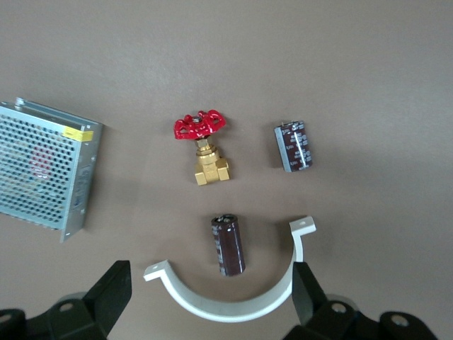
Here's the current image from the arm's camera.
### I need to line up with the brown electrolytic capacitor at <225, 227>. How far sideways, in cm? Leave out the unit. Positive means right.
0.7

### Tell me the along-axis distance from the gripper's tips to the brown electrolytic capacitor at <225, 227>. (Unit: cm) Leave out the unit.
12.9

